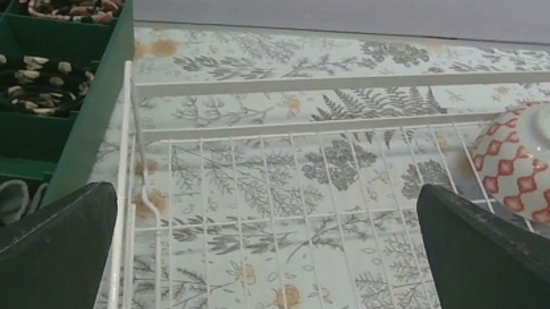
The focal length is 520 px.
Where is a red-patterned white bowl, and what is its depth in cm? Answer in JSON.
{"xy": [544, 159], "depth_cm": 40.1}
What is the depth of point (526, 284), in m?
0.088
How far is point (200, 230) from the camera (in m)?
0.438
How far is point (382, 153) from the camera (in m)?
0.510
